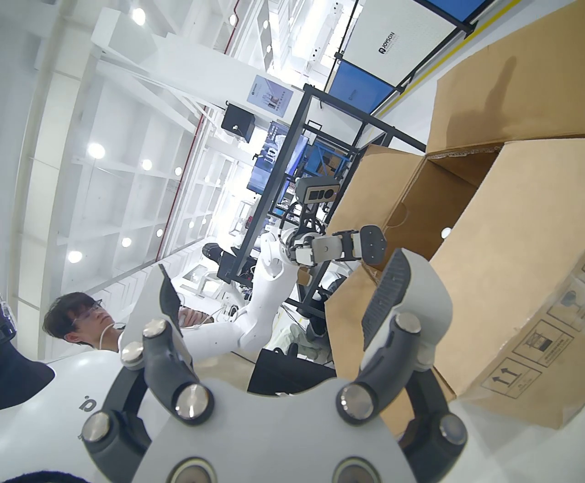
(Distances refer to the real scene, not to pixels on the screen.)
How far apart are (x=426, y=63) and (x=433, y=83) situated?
0.539m

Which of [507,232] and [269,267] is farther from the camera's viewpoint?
[269,267]

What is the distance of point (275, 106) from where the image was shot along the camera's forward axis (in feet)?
11.314

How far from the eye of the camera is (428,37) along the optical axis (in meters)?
2.016

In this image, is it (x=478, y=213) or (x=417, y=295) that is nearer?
(x=417, y=295)

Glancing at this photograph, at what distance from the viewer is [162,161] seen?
4489 millimetres

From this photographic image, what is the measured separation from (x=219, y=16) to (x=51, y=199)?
164.06 inches

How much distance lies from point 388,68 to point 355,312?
3548 mm

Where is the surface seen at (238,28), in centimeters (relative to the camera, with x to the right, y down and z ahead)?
(-91.8, -421.9, 390.3)

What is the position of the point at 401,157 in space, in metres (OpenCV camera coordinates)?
(0.223, -0.170, 0.411)

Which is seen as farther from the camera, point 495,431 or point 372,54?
point 372,54

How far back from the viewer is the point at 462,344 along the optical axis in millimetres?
175

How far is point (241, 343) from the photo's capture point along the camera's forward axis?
21.74 inches

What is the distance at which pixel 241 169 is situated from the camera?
211.71 inches

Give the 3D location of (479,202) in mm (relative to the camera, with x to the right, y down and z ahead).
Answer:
(195, -44, 210)

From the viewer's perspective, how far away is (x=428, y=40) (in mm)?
2045

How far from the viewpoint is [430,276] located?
3.11 inches

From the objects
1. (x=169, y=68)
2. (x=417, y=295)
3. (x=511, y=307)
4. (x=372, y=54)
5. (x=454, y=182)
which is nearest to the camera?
(x=417, y=295)

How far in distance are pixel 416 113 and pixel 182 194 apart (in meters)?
4.803

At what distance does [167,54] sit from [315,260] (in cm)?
447.1

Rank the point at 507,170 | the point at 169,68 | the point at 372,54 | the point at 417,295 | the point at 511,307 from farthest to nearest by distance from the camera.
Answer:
the point at 169,68 → the point at 372,54 → the point at 507,170 → the point at 511,307 → the point at 417,295

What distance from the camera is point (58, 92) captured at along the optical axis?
7.733 ft

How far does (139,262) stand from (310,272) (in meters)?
5.124
